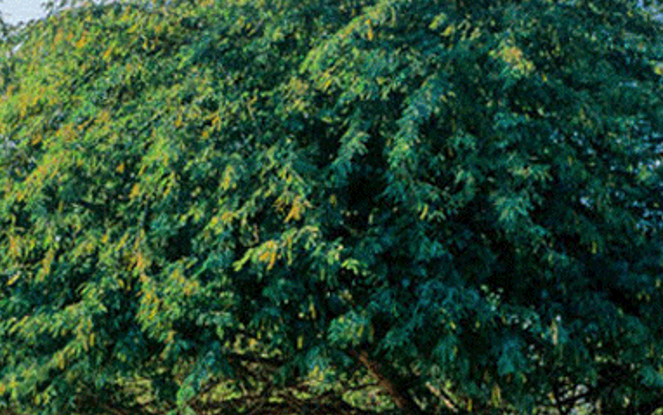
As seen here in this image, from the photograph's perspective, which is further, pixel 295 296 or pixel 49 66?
pixel 49 66

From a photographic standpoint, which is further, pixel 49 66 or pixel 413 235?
pixel 49 66

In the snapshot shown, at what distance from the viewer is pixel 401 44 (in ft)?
31.6

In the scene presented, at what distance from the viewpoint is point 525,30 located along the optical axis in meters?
9.65

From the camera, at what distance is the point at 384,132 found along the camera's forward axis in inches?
360

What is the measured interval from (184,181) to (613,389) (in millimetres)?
4407

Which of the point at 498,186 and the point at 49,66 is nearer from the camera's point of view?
the point at 498,186

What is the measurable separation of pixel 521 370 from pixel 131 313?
261 centimetres

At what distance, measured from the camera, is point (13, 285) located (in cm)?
978

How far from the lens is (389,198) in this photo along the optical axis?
9.42m

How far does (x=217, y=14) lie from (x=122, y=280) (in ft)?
7.95

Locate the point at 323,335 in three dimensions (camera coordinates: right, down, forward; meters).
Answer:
(-0.05, 0.85, 9.02)

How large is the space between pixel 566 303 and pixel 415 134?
5.65 feet

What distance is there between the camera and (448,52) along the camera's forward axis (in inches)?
367

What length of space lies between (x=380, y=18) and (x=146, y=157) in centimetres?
187

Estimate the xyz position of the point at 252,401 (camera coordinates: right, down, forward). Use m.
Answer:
(-0.73, 1.80, 12.59)

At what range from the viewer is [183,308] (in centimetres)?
879

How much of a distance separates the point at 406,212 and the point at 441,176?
1.57 ft

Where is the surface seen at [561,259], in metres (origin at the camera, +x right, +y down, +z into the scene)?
(1.49, 0.34, 9.04)

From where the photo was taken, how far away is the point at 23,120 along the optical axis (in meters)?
10.7

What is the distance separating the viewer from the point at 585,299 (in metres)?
9.28
